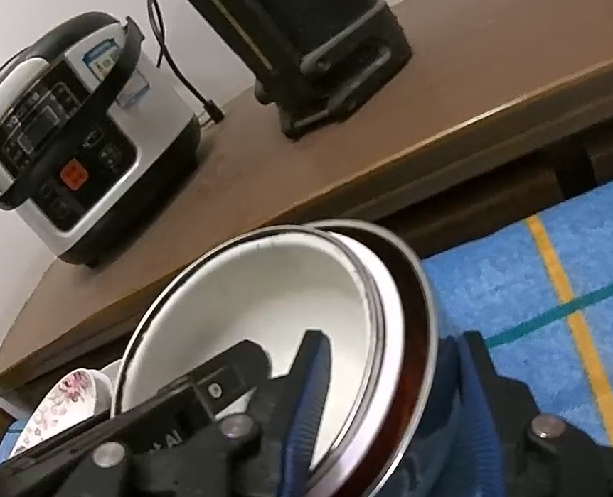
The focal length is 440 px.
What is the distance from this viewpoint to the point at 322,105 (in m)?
0.273

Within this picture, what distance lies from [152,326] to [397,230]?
0.132 m

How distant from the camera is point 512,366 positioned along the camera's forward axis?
0.454 ft

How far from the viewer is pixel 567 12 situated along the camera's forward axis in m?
0.208

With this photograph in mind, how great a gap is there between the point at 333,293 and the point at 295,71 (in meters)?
0.165

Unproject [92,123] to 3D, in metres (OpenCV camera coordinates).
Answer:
(-0.183, -0.100, 0.322)

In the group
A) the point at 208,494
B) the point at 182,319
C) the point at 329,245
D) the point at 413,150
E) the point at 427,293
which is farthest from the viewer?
the point at 413,150

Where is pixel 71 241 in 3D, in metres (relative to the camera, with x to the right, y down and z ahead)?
(-0.218, -0.005, 0.360)

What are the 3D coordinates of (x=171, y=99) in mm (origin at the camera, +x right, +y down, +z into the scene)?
(-134, -139, 387)

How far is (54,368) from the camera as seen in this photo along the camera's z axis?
0.393 m

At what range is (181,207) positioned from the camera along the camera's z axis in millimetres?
353

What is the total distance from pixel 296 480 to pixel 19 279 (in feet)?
2.319

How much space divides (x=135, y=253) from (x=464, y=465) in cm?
30.4

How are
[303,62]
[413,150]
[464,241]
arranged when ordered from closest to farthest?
[413,150]
[464,241]
[303,62]

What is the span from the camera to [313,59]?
0.822ft

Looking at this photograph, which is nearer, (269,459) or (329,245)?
(269,459)

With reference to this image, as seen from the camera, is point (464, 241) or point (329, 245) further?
point (464, 241)

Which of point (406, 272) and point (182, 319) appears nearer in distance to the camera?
point (406, 272)

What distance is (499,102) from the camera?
7.03 inches

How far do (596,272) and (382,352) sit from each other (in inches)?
3.86

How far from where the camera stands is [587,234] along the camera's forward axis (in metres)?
0.152

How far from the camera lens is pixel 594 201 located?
16.1cm

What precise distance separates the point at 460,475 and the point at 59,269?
2.002ft
